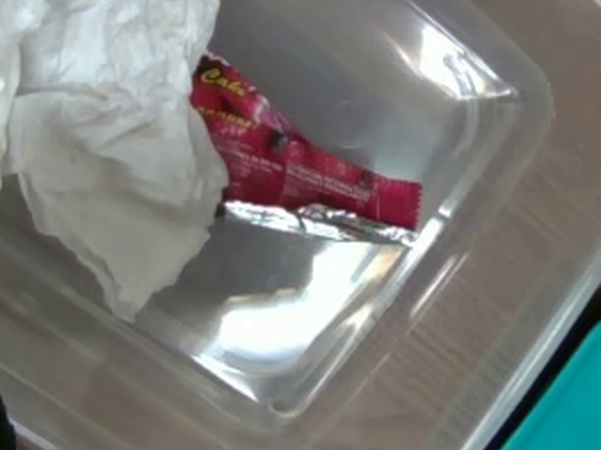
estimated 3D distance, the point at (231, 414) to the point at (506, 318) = 117 millimetres
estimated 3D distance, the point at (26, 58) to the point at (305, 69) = 100 millimetres
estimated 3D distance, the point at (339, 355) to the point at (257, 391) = 35 millimetres
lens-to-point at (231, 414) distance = 294 millimetres
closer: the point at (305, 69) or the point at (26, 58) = The point at (26, 58)
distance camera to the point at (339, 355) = 298 millimetres
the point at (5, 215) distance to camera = 276 millimetres
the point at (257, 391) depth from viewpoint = 295 millimetres
